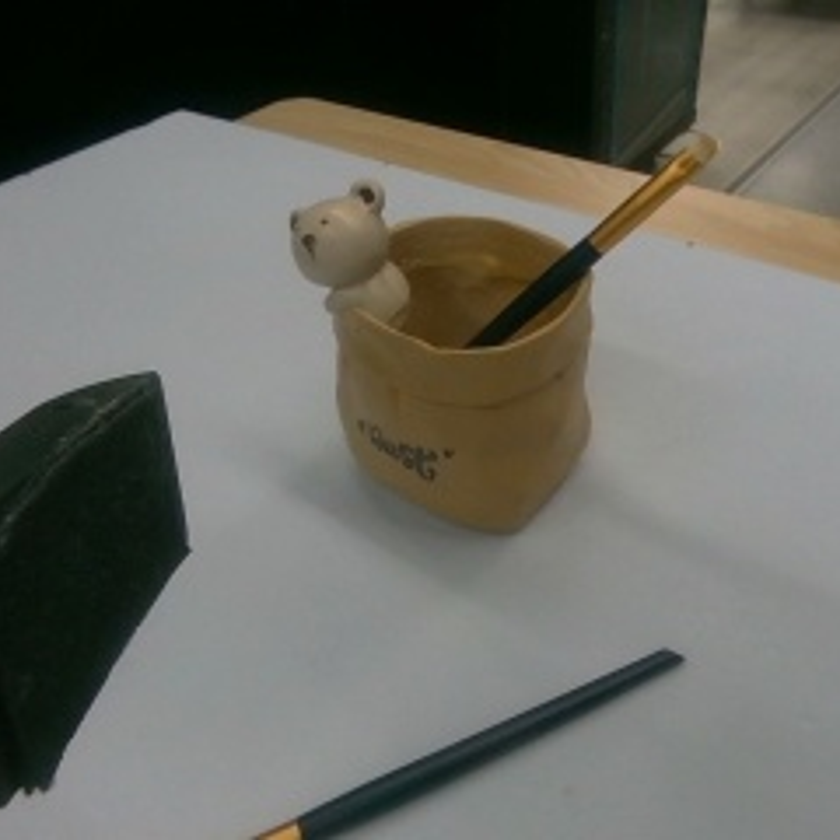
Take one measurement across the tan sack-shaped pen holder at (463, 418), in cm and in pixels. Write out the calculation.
Actual span ≈ 9.9 cm
Edge pixels: (463, 218), (463, 523)
Span in the image = 523 − 218 = 305 px
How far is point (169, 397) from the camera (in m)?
0.313
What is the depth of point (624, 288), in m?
0.356
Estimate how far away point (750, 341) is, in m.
0.321
